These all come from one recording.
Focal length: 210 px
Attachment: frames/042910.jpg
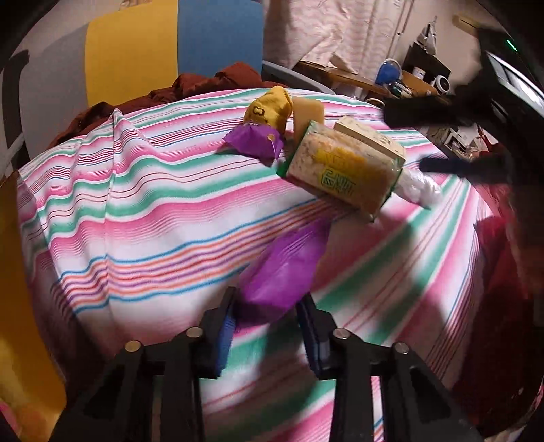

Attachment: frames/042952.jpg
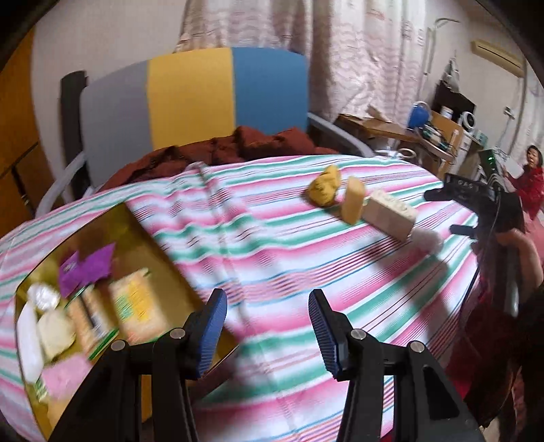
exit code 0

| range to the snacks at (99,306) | 18 cm |
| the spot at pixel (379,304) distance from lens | 23 cm |
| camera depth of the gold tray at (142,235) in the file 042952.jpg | 29 cm |
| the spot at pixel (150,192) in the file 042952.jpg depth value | 36 cm |
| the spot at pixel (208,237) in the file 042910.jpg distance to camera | 15 cm |
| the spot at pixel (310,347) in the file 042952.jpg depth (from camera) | 19 cm |
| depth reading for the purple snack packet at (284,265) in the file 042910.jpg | 10 cm |
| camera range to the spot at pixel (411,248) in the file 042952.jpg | 31 cm |
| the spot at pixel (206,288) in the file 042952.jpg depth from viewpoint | 23 cm |
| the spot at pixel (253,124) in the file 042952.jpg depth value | 86 cm |
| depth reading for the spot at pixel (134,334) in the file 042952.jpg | 16 cm |
